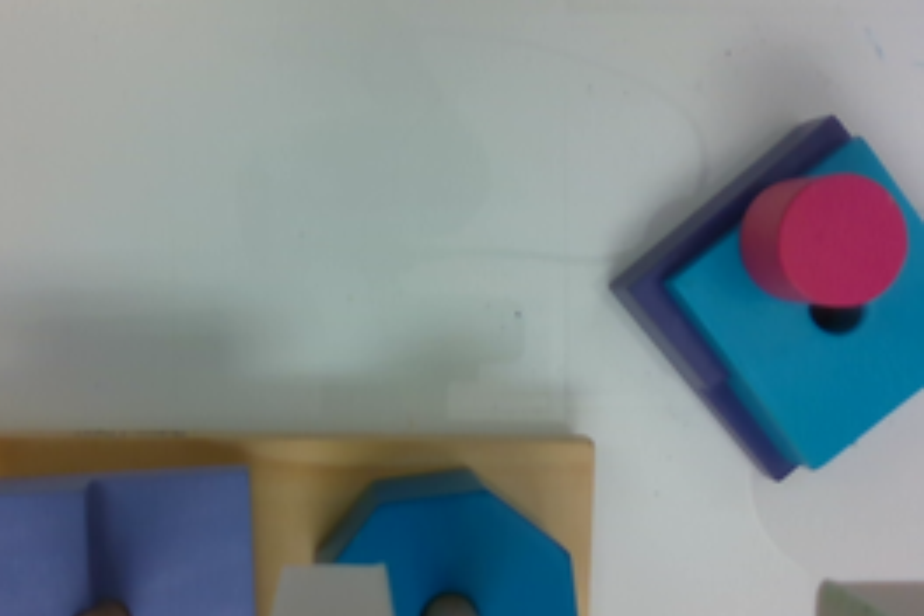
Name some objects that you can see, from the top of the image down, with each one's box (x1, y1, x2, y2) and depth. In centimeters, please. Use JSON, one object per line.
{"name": "purple square block", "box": [609, 116, 850, 480], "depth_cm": 32.1}
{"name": "blue square block", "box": [668, 140, 924, 469], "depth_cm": 31.4}
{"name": "red cylinder", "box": [738, 175, 906, 308], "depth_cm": 28.5}

